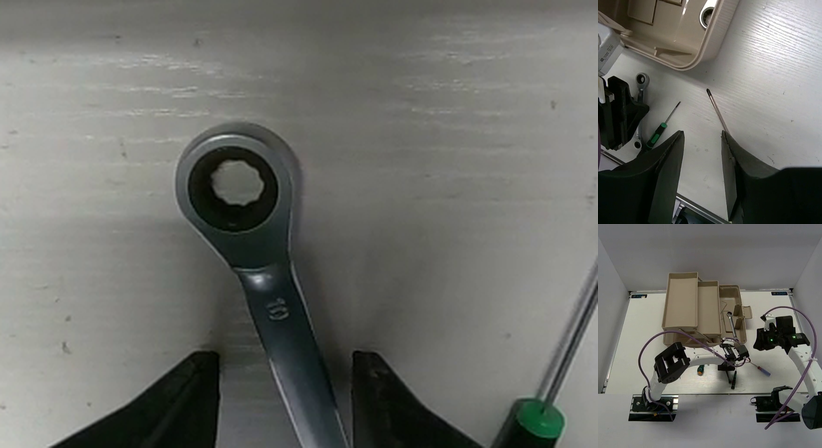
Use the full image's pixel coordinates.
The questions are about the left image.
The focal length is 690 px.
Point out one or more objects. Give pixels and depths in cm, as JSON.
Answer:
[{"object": "small silver wrench", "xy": [282, 319], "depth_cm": 13.9}, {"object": "black precision screwdriver", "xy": [571, 332], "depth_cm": 14.4}]

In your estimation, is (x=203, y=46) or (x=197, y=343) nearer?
(x=203, y=46)

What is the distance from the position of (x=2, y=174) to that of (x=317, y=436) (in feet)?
0.29

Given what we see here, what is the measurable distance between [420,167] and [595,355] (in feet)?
0.20

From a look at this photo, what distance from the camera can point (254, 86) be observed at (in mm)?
124

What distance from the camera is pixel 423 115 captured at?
12.5cm

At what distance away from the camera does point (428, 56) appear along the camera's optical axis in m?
0.12

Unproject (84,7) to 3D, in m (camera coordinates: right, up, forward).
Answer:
(-0.036, 0.036, 0.119)

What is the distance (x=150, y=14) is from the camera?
119 millimetres

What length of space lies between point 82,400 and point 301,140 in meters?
0.08

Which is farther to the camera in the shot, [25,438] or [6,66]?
[25,438]

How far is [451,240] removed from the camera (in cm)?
13.5

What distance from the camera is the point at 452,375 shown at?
0.15 metres

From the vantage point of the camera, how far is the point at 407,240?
135 millimetres

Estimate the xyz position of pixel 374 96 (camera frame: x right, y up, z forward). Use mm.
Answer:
(14, 23, 124)

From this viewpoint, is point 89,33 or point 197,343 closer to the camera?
point 89,33

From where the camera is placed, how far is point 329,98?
0.12 metres

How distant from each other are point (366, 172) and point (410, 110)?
0.01m
